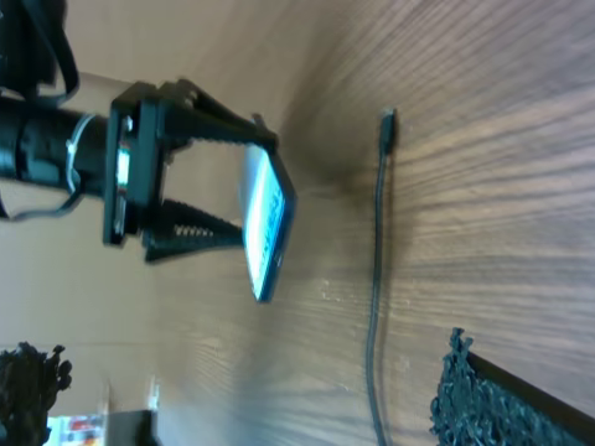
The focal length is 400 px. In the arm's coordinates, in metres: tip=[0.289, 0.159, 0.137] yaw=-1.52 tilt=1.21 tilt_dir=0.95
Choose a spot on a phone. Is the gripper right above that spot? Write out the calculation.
Phone: pixel (267, 186)
Spot straight below the gripper: (593, 342)
Error right in the picture ~ -0.118 m
Error up in the picture ~ 0.083 m
Picture right, in the arm's axes = (cos(yaw), sin(yaw)) = (cos(-1.52), sin(-1.52)) = (0.051, -0.999)
Picture up, in the arm's axes = (-sin(yaw), cos(yaw)) = (0.999, 0.051)
Move = error right * picture right + error up * picture up = -0.118 * (0.051, -0.999) + 0.083 * (0.999, 0.051) = (0.077, 0.122) m
Goal = tip + move = (0.289, 0.159) + (0.077, 0.122) = (0.366, 0.281) m
Distance to move = sqrt(0.077**2 + 0.122**2) = 0.144 m
Lined up (within 0.02 m)? 0.144 >= 0.02, so no
